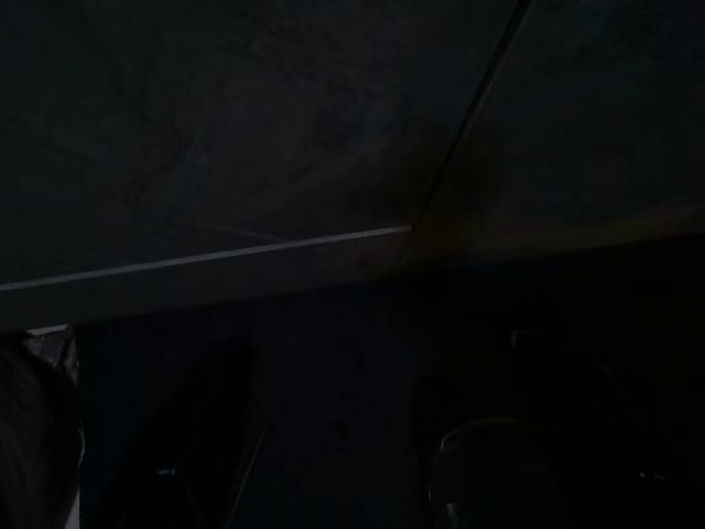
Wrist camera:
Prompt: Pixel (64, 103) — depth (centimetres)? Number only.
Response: 13.8

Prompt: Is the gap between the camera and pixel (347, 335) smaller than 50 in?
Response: yes

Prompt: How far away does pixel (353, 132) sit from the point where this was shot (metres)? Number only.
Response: 0.183

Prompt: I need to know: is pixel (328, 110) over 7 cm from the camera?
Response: yes

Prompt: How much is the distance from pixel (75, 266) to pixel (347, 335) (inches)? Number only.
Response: 16.1

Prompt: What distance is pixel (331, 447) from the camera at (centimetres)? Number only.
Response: 64.1

